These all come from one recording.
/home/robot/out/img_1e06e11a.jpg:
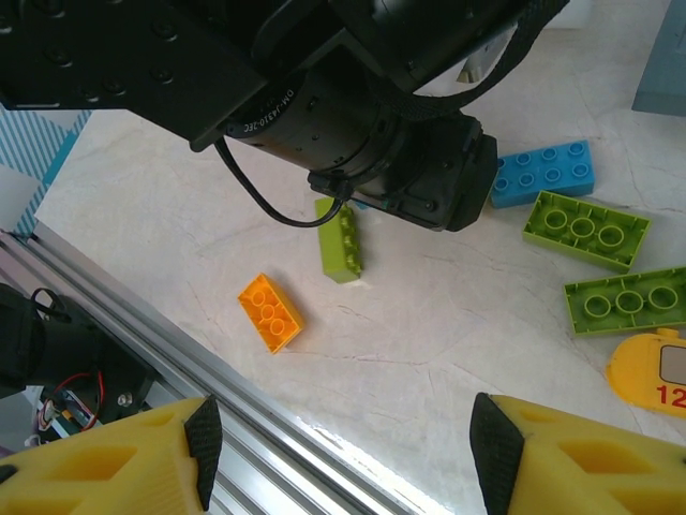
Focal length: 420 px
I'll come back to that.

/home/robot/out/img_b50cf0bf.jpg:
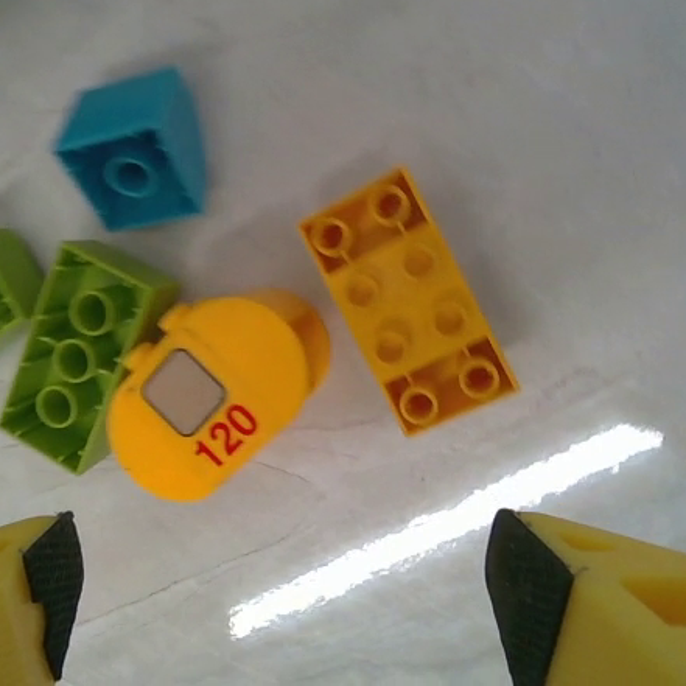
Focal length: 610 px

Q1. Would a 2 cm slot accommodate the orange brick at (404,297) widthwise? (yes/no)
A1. no

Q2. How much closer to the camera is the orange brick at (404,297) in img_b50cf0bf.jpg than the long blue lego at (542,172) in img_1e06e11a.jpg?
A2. 13 cm

